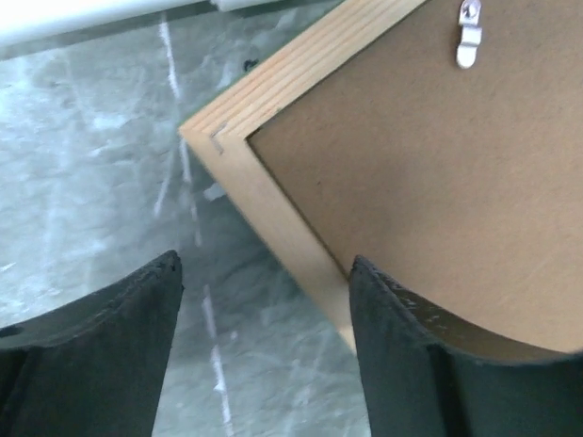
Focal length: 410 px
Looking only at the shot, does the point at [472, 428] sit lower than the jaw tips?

Yes.

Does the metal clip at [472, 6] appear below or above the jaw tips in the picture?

Above.

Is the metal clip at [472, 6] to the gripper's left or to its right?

Right.

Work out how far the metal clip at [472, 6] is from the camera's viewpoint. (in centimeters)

Approximately 14.0 cm.

